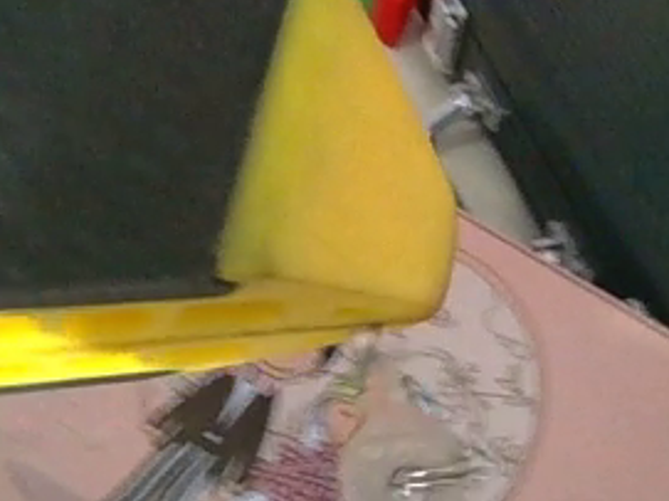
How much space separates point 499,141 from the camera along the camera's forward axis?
1.460 feet

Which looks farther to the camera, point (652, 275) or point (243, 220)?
point (652, 275)

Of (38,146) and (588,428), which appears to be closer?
(38,146)

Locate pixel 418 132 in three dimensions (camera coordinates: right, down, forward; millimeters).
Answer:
(9, -13, 104)

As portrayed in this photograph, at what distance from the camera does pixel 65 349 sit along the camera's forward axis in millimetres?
96

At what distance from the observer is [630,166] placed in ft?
1.25

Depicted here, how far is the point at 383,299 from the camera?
99 mm

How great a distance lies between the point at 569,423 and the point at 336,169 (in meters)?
0.21

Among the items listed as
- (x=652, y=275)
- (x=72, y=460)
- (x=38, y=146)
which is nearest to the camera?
(x=38, y=146)

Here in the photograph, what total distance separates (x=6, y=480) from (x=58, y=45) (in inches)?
7.90

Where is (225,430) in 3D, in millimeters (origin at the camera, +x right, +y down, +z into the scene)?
(-30, 49, 270)

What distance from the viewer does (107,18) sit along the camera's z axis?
0.08 metres

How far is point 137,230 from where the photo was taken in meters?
0.08

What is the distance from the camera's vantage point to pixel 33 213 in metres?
0.08

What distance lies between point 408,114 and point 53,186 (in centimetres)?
4.0

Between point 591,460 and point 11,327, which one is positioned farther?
point 591,460

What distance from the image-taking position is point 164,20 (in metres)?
0.09

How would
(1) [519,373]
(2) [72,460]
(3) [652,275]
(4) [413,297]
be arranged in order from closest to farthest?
(4) [413,297], (2) [72,460], (1) [519,373], (3) [652,275]

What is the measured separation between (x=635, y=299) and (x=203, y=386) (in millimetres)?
169

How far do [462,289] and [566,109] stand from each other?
0.13m

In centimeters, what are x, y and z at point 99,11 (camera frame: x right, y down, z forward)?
(-2.0, -2.1, 8.3)

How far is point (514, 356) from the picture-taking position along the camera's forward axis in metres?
0.29

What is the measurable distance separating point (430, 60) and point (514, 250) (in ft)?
0.68
